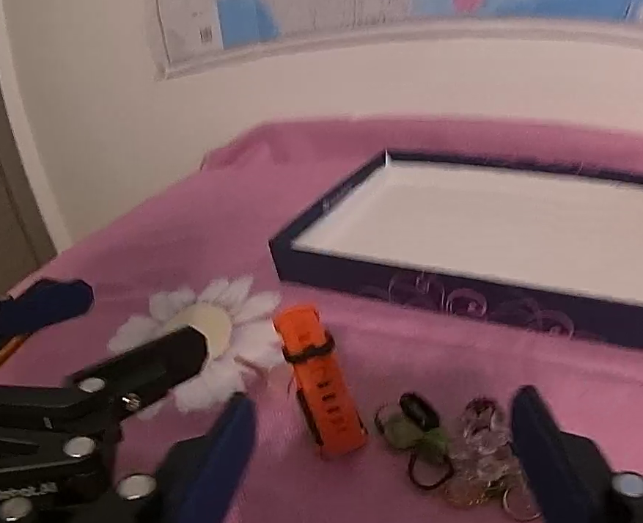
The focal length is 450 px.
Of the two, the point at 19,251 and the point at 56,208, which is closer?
the point at 19,251

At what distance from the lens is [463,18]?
403mm

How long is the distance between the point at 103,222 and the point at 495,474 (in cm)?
114.4

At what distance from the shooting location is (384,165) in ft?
1.41

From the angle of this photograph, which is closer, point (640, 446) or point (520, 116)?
point (640, 446)

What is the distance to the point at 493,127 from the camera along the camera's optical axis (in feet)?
1.41

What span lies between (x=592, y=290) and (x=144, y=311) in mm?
312

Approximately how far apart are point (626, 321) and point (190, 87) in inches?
26.71

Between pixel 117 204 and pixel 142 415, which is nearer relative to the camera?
pixel 142 415

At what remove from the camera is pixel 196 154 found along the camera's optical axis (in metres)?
0.74

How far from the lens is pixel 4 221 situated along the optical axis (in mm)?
1077

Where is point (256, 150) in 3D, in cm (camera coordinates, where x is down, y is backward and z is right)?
(-15.3, -60.9, -9.2)

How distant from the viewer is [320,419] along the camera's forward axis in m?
0.16

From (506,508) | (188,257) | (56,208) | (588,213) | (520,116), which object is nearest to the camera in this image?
(506,508)

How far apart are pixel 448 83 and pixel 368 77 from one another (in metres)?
0.10

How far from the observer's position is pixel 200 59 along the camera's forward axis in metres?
0.63

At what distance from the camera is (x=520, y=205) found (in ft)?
1.13

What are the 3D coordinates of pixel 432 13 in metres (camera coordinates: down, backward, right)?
(-0.266, -0.417, 0.110)

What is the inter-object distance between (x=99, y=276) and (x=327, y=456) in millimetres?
307

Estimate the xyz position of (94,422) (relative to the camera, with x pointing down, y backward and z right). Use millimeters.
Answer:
(40, -101, -60)

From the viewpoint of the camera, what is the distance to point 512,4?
1.200ft

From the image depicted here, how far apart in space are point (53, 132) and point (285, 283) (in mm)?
1062

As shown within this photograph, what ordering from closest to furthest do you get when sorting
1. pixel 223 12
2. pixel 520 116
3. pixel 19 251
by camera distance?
pixel 520 116 < pixel 223 12 < pixel 19 251
